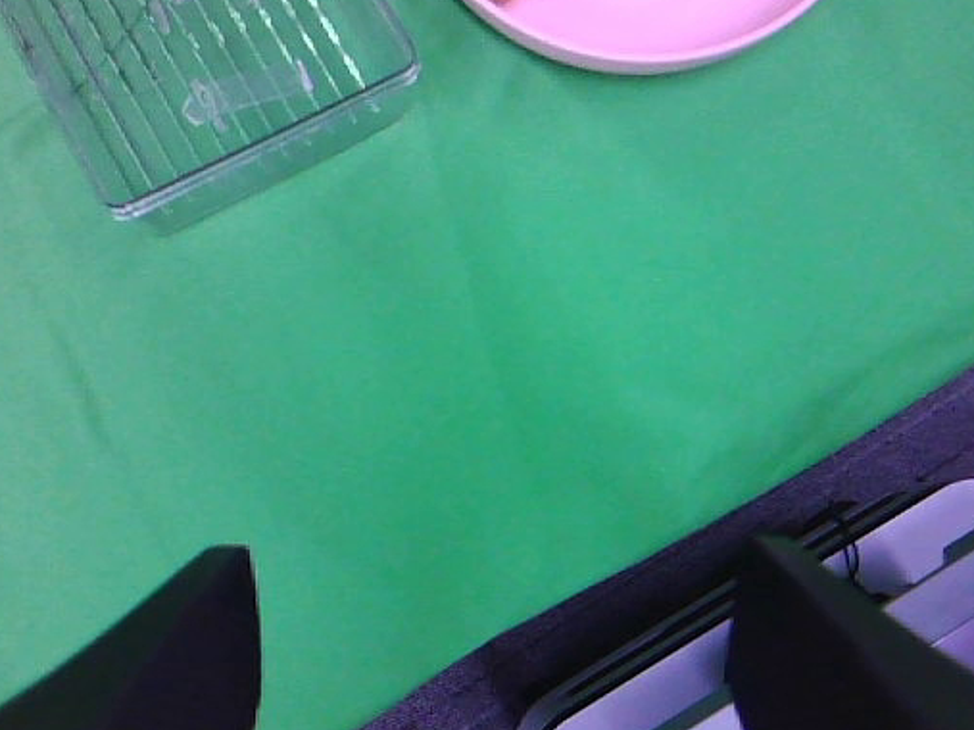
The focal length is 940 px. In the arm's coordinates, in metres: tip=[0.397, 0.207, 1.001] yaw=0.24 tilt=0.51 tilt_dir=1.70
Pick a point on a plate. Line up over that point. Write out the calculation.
Plate: pixel (681, 12)
Going straight down, the gripper lands at: (433, 532)
Error right in the image ≈ 0.107 m
Error up in the image ≈ 0.233 m
Image right, in the arm's axes = (cos(yaw), sin(yaw)) = (cos(0.24), sin(0.24)) = (0.971, 0.238)
Image up, in the arm's axes = (-sin(yaw), cos(yaw)) = (-0.238, 0.971)
Move = error right * image right + error up * image up = 0.107 * (0.971, 0.238) + 0.233 * (-0.238, 0.971) = (0.048, 0.252) m
Target = tip + move = (0.397, 0.207) + (0.048, 0.252) = (0.445, 0.459) m
Distance to move = sqrt(0.048^2 + 0.252^2) = 0.257 m
Lined up to begin with (within 0.02 m)? 0.257 >= 0.02, so no
